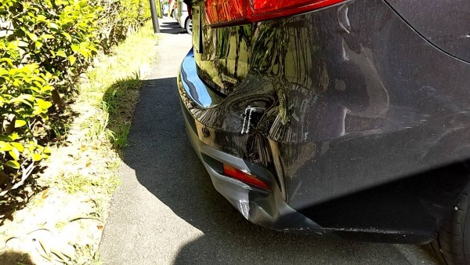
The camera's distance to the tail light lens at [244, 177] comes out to 1.33 m.
